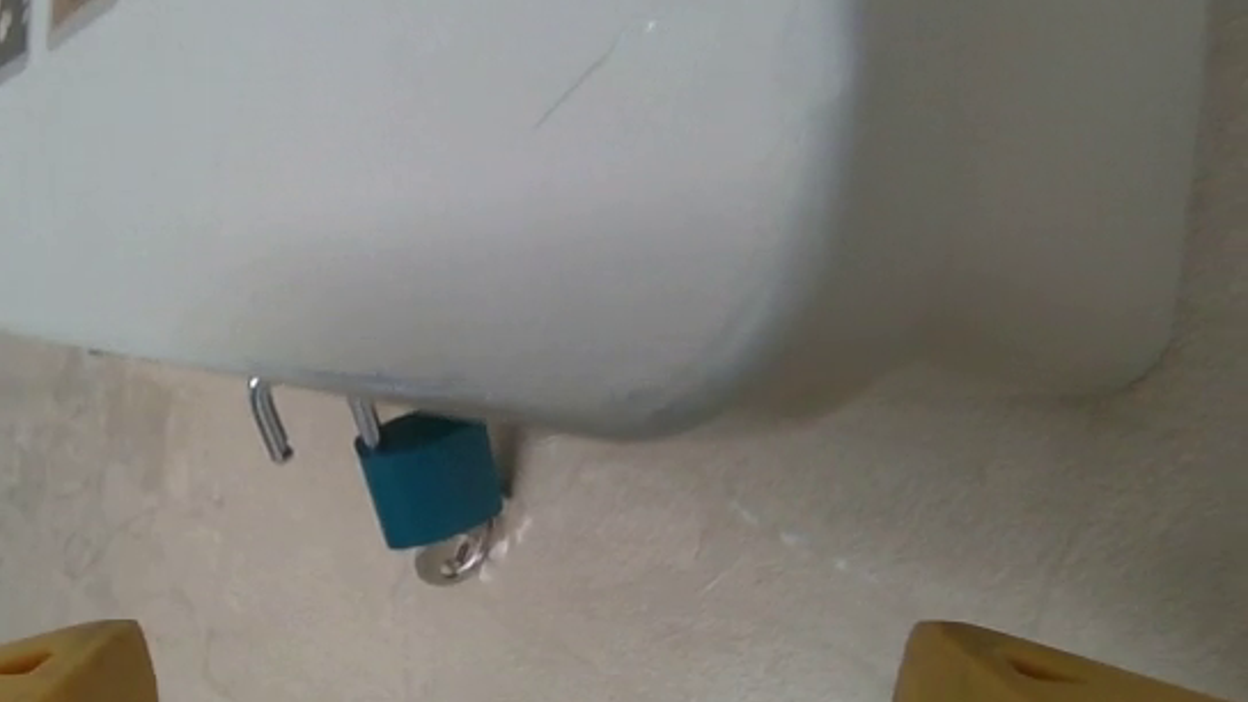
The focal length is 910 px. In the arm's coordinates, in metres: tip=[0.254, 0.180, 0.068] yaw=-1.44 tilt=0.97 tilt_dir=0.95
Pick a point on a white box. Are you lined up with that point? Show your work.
White box: pixel (480, 69)
Where the gripper would land, going straight down: (812, 603)
Offset right in the image ≈ 0.024 m (measured parallel to the ground, though from here the point appears left of the landing spot)
Offset up in the image ≈ 0.049 m
Image right, in the arm's axes = (cos(yaw), sin(yaw)) = (cos(-1.44), sin(-1.44)) = (0.130, -0.991)
Image up, in the arm's axes = (-sin(yaw), cos(yaw)) = (0.991, 0.130)
Move = offset right · image right + offset up · image up = 0.024 · (0.130, -0.991) + 0.049 · (0.991, 0.130) = (0.052, -0.017) m
Target = tip + move = (0.254, 0.180) + (0.052, -0.017) = (0.306, 0.163) m
Distance to move = √(0.052² + (-0.017)²) = 0.055 m
Lined up (within 0.02 m)? 0.055 ≥ 0.02, so no
